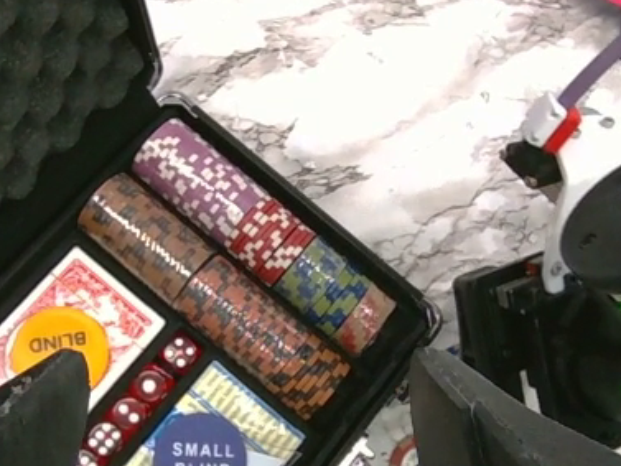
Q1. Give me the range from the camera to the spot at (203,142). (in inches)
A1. Close to 15.6 in.

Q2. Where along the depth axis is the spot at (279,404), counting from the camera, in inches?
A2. About 15.1 in.

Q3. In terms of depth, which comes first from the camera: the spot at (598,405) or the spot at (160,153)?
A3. It's the spot at (598,405).

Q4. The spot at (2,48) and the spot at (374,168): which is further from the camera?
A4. That would be the spot at (374,168).

